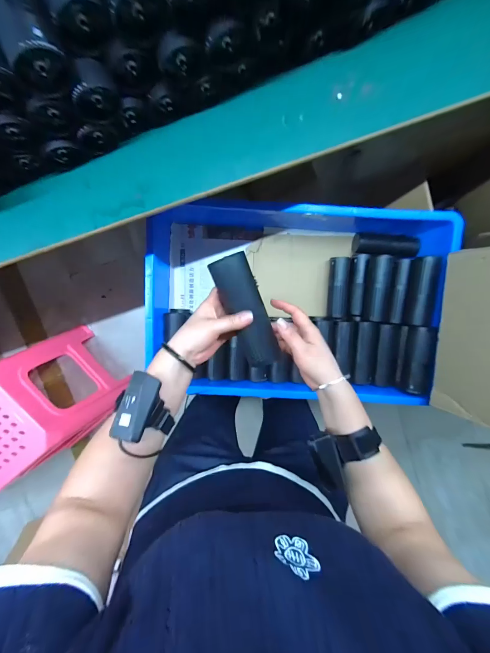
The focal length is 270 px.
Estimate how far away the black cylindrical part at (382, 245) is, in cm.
73.7
